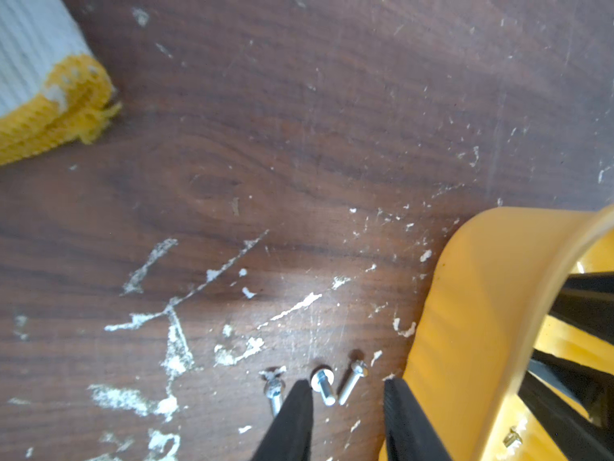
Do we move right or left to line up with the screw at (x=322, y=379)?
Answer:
Left
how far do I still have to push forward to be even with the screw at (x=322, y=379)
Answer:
3.1cm
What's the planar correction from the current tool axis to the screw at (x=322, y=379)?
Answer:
1.2cm to the left / 3.4cm down
